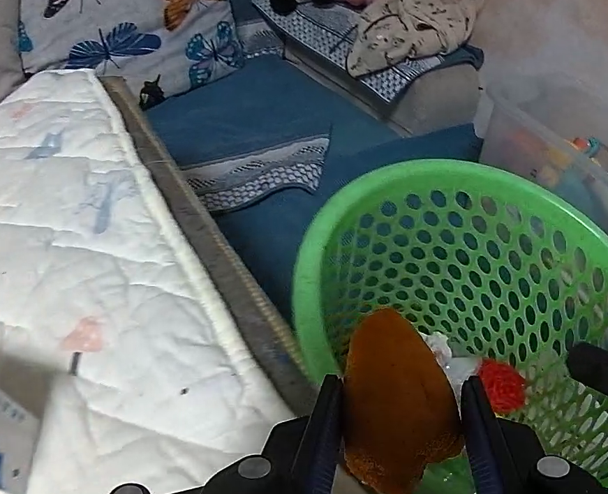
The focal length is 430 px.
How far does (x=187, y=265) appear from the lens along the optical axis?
9.83 inches

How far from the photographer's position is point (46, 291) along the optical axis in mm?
229

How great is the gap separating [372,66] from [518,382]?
72.9 centimetres

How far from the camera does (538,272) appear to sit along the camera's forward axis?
33.9 cm

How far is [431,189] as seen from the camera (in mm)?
317

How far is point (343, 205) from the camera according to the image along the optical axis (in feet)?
0.880

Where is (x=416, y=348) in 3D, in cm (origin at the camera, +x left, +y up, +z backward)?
(-3.2, -2.9, -11.9)

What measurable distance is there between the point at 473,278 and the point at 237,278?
9.24 inches

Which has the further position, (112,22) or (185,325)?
(112,22)

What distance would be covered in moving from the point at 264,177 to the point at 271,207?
76 mm

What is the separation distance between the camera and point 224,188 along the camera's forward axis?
30.45 inches

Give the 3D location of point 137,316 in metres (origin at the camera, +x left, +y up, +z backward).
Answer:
(0.092, -0.035, -0.221)

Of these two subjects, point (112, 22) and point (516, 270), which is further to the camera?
point (112, 22)

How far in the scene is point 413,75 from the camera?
2.693ft

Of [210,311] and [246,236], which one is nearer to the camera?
[210,311]

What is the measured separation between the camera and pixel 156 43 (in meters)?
0.947

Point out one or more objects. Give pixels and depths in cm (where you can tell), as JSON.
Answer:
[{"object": "white quilted mattress", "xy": [18, 238]}, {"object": "green basket", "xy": [332, 231], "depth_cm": 25.5}, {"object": "orange-brown scrap", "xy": [398, 420], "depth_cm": 10.5}]

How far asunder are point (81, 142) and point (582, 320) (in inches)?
18.25
